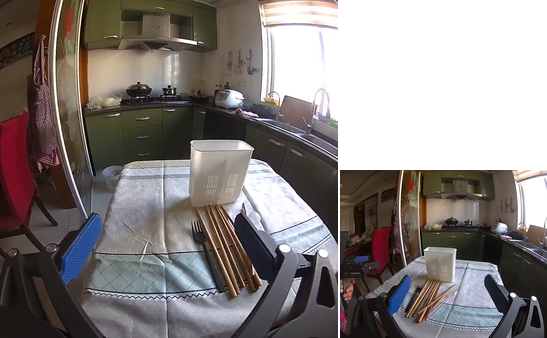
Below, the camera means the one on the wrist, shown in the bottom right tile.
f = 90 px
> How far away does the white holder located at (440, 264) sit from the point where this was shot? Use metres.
0.395 metres, roughly.
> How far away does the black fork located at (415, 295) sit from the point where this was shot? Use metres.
0.339 metres, roughly.
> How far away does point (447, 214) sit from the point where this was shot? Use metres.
2.195 metres, roughly.
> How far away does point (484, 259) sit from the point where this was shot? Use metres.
1.638 metres, roughly.
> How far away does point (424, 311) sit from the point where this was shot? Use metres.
0.262 metres, roughly.
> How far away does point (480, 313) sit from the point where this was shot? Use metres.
0.245 metres, roughly.
